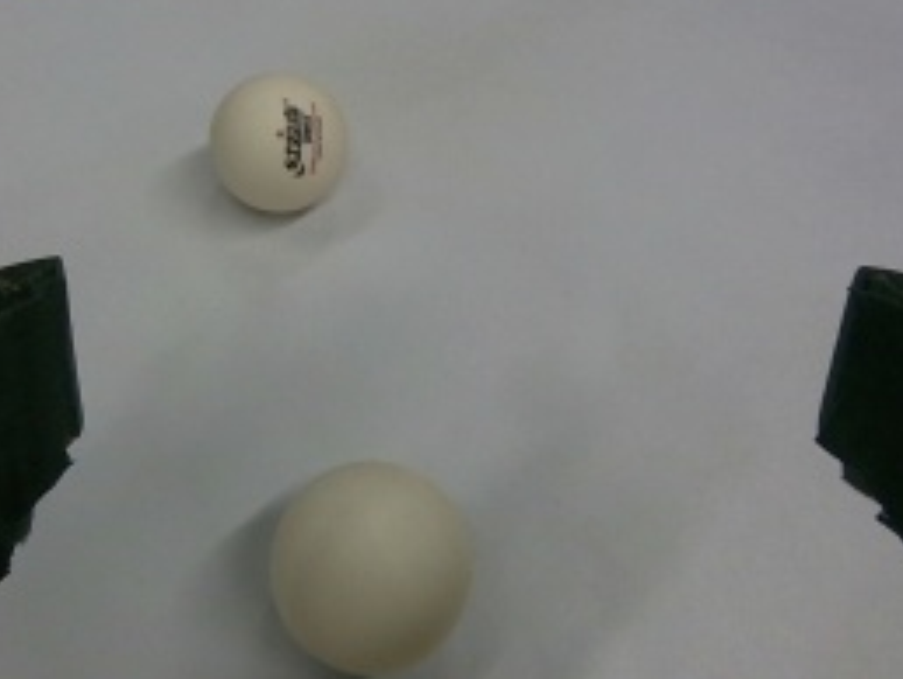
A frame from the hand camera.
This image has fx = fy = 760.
If you measured from the camera, would the printed ball @ column 278, row 145 or the plain ball @ column 369, row 565 be closer?
a: the plain ball
b: the printed ball
Answer: a
How much jaw opening does the printed ball @ column 278, row 145 require?
a: 6.8 cm
b: 3.8 cm
Answer: b
